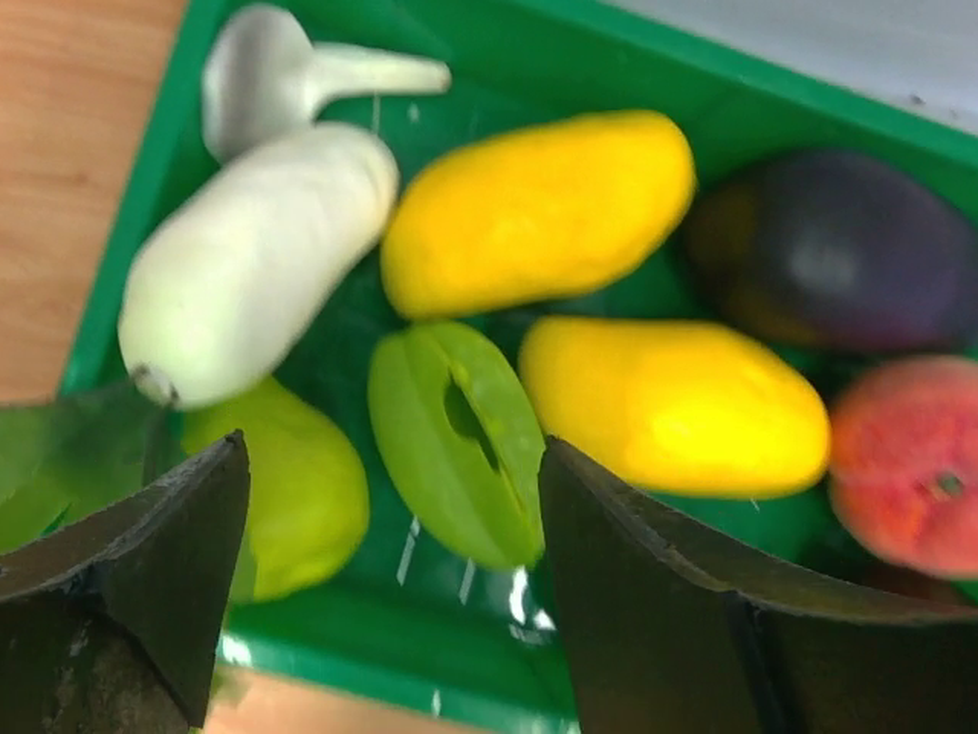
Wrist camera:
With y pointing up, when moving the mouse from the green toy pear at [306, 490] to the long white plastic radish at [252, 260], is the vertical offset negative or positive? Positive.
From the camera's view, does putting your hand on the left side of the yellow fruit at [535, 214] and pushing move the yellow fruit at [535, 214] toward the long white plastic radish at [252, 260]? No.
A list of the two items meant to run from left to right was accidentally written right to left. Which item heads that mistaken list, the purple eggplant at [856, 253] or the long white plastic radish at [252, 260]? The purple eggplant.
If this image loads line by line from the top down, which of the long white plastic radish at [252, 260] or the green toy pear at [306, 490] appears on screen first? The long white plastic radish.
